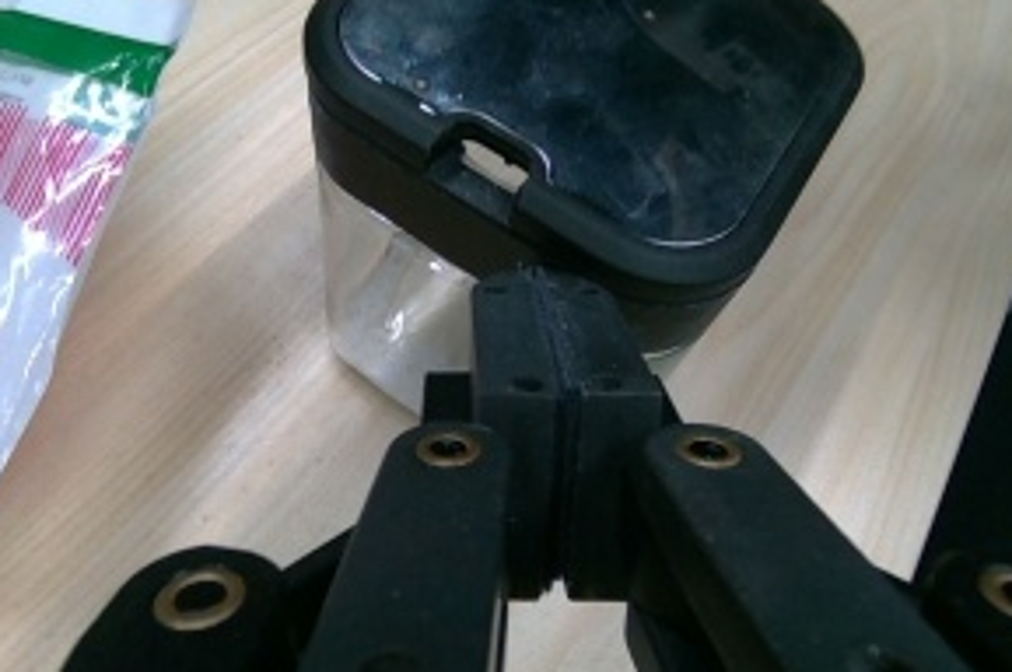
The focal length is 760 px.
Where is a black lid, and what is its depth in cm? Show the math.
Pixel: (600, 47)
Opposite edges: (316, 108), (845, 108)
Size in pixels = 845 - 316 = 529 px
Actual size ≈ 7.8 cm
Distance = focal length * actual size / size in pixels = 760 * 7.8 / 529 = 11.2 cm
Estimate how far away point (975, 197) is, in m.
0.239
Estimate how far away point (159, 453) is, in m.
0.161
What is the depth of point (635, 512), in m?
0.079
